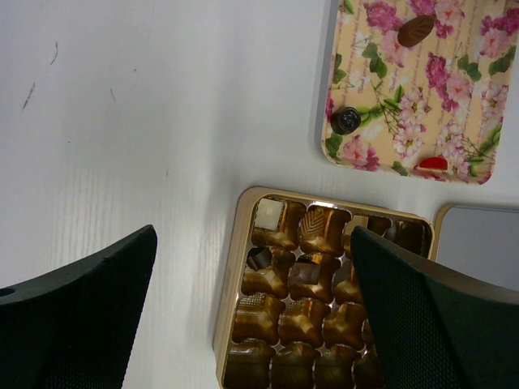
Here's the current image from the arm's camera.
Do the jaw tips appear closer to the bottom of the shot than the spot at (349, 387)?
no

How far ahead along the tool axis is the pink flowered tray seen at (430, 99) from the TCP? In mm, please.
215

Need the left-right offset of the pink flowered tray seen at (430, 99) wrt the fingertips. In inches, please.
7.4 to the right

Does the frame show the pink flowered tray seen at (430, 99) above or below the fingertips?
above

